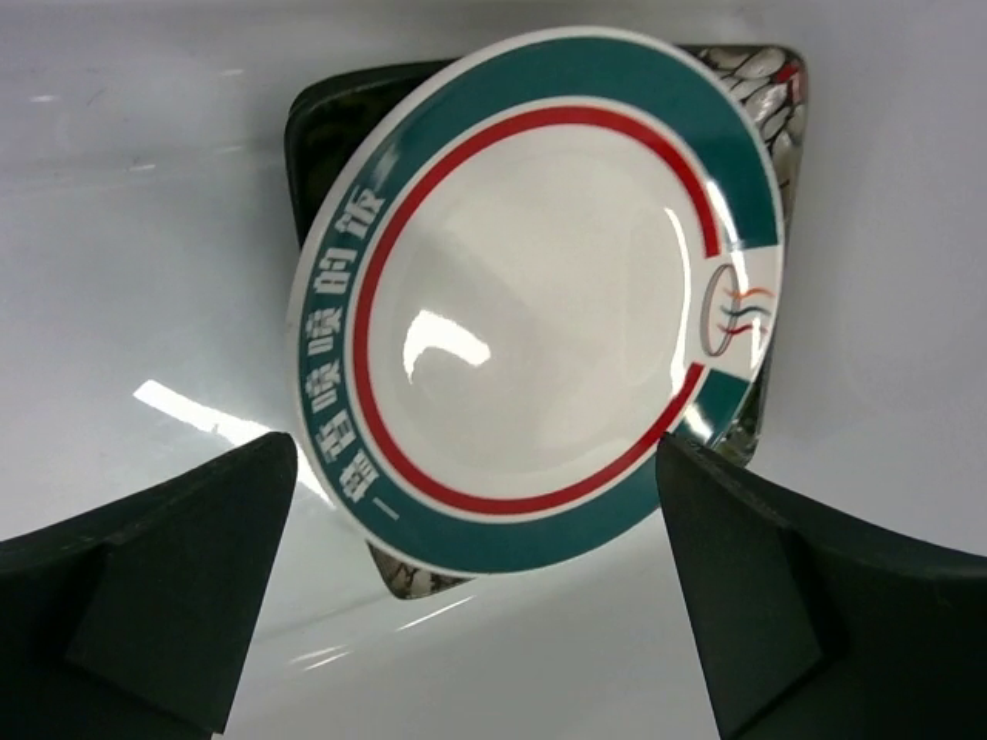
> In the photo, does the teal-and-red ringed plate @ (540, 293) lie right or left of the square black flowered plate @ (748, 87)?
left
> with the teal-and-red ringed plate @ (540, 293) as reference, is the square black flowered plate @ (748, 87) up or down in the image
up
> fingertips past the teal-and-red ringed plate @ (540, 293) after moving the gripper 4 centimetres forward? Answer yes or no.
No.
